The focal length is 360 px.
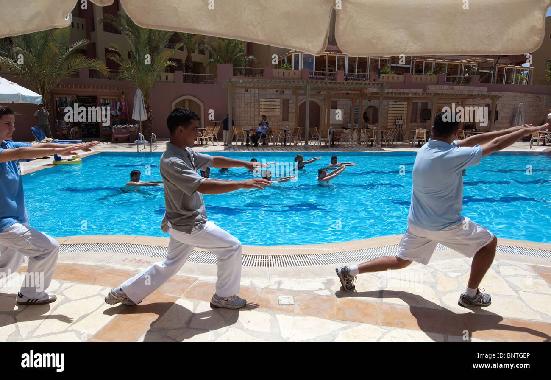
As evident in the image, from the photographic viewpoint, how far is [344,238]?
20.9ft

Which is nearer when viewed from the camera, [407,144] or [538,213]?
[538,213]

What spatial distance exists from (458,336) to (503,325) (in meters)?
0.41

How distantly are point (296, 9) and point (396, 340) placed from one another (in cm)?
217

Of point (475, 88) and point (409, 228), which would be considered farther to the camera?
point (475, 88)

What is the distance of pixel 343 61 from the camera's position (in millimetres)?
24281

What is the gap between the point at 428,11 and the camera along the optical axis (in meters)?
2.14

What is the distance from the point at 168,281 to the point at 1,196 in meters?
1.43

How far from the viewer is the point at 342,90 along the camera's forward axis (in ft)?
62.6

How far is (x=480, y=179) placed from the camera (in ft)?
37.2

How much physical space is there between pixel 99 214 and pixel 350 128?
1579 centimetres

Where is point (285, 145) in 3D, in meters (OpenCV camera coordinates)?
(0.49, -2.20, 17.62)

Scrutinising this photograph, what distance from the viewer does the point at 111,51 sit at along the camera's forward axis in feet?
77.2

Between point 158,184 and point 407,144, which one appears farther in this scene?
point 407,144

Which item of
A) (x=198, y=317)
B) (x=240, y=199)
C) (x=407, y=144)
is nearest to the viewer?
(x=198, y=317)

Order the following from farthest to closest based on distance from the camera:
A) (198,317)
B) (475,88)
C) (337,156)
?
(475,88) → (337,156) → (198,317)

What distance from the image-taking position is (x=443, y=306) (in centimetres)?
284

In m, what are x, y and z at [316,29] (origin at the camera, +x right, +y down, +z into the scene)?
(0.24, -0.94, 2.11)

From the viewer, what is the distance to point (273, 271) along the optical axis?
3.54m

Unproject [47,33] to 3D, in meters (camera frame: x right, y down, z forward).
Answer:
(-10.02, -6.87, 15.77)

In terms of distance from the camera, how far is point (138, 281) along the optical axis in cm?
268

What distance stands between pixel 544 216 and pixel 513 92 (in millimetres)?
20418

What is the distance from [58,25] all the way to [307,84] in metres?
14.6
